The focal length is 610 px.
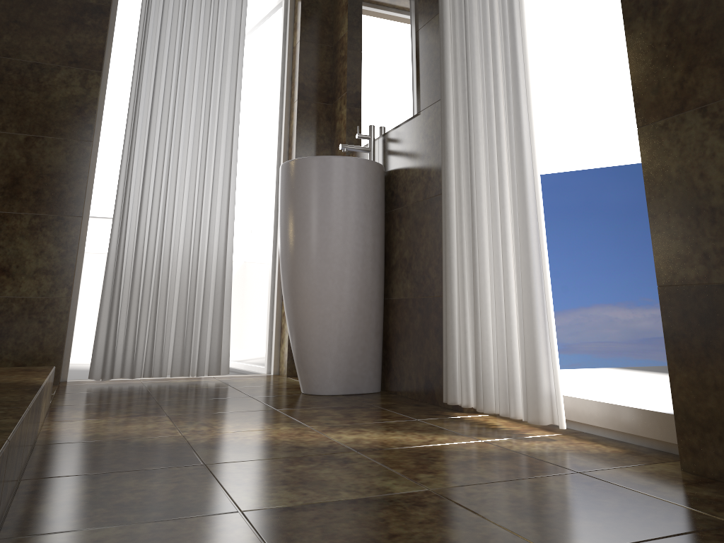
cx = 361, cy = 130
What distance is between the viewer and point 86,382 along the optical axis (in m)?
2.67

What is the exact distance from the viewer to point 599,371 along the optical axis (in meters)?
3.69

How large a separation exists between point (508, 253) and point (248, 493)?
3.20 feet

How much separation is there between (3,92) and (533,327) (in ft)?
8.23

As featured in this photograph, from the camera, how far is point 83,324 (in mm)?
4843

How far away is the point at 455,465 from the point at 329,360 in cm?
112

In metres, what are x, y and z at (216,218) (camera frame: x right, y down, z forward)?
(-0.72, 0.43, 3.02)

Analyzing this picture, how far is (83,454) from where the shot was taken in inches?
51.9

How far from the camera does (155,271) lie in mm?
2804

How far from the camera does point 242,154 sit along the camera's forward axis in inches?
155

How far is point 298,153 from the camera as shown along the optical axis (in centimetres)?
329

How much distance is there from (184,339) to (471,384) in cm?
149

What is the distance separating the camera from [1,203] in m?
2.68

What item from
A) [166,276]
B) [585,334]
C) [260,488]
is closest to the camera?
[260,488]

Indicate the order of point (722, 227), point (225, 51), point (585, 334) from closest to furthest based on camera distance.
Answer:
point (722, 227)
point (225, 51)
point (585, 334)

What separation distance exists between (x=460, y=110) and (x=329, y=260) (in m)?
0.77

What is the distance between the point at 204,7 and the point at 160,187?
1.01m

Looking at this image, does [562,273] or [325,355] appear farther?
[562,273]

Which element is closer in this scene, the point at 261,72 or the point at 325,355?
the point at 325,355

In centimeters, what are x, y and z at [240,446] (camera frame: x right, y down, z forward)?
(-28, 73, 141)

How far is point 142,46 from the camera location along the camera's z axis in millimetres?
3066

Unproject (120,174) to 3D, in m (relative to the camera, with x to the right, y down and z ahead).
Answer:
(-1.13, 0.20, 2.86)

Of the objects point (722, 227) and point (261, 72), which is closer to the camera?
point (722, 227)
